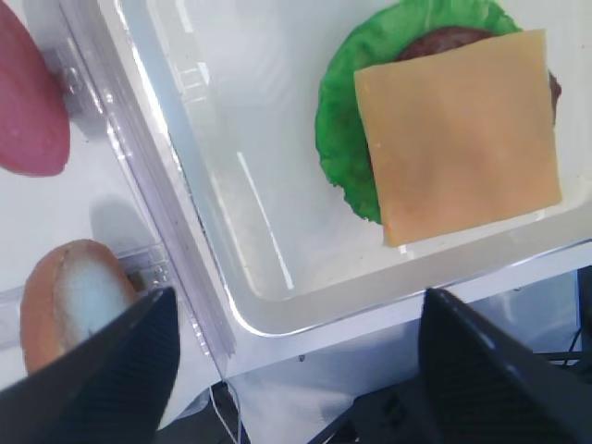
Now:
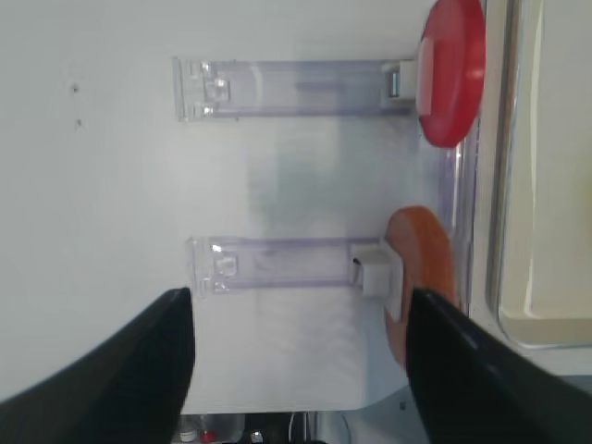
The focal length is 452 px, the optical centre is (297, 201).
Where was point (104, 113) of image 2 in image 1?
out of view
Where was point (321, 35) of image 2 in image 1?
out of view
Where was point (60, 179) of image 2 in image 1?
out of view
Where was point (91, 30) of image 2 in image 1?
out of view
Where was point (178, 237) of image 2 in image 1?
out of view
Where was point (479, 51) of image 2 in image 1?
out of view
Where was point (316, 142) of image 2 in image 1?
out of view
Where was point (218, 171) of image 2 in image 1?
out of view
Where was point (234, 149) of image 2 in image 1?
out of view
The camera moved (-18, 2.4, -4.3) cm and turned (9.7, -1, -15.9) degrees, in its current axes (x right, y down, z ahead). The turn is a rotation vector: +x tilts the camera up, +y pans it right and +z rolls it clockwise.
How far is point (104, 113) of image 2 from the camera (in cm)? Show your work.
Match in image 1: out of view, so can't triangulate
Depth ≈ 28.3 cm
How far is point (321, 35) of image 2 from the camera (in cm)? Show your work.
Match in image 1: out of view, so can't triangulate
Depth ≈ 28.0 cm
